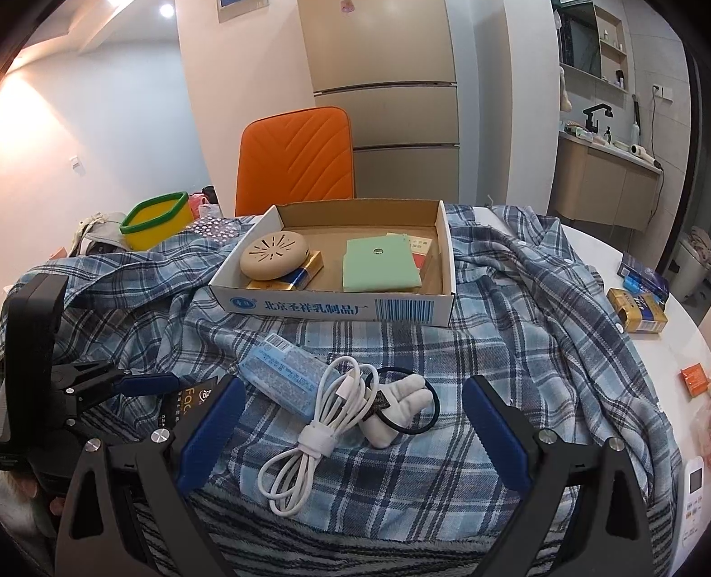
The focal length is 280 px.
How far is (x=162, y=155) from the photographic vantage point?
2.256 meters

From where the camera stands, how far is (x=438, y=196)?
41.08 inches

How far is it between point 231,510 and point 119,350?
0.242 metres

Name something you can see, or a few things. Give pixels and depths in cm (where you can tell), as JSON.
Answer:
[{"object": "white cable", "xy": [318, 428]}, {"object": "tissue pack", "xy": [282, 378], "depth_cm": 18.2}, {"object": "tub", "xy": [158, 220], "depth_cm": 36.0}, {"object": "folded cloth", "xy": [379, 265], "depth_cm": 26.4}, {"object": "shirt", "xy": [513, 310], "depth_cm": 22.3}, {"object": "round case", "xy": [274, 256], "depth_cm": 28.4}]

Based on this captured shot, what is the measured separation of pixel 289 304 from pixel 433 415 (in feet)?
0.518

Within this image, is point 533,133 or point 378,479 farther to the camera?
point 533,133

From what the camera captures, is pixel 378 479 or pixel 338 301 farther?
pixel 338 301

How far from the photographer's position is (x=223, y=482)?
13.8cm

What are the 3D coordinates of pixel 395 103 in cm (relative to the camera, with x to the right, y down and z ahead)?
(14.1, -66.1, 82.3)

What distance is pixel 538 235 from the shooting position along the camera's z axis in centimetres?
32.5

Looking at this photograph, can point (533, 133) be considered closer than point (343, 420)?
No

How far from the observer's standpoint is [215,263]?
335mm

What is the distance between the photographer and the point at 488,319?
0.229 metres

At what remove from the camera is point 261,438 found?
173 millimetres

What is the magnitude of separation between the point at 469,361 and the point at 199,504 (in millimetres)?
214

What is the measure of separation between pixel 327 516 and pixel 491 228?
1.105 ft

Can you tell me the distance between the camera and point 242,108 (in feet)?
4.191

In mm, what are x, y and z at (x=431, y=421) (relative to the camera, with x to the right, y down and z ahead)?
(50, 87, 163)
